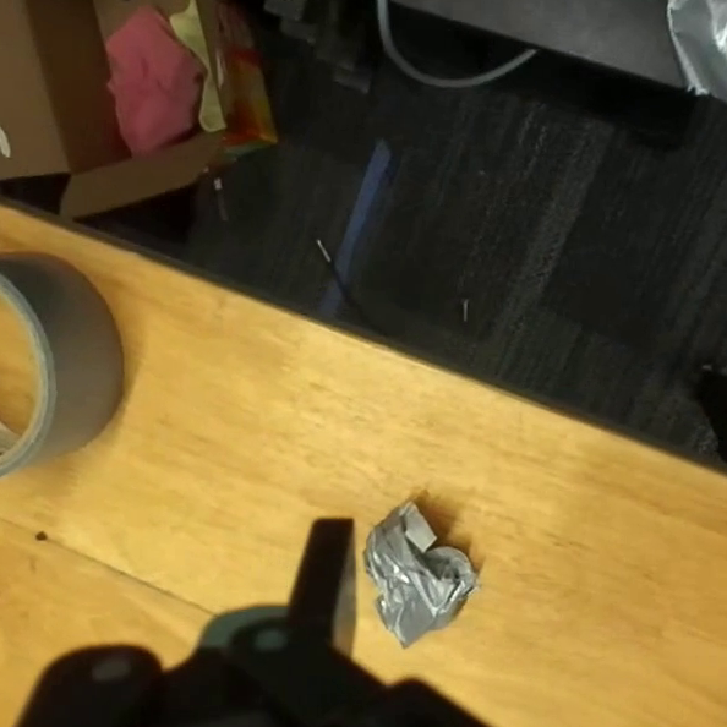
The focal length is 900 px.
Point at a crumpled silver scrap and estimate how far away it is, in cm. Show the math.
Pixel: (417, 578)
Opposite edges: (369, 532), (452, 619)
Apparent size = √((452 - 369)² + (619 - 532)²) = 120 px
True size ≈ 4.9 cm
Distance = focal length · true size / apparent size = 900 · 4.9 / 120 = 36.8 cm
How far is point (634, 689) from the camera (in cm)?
36.5
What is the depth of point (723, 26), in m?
0.431
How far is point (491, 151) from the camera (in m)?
1.284
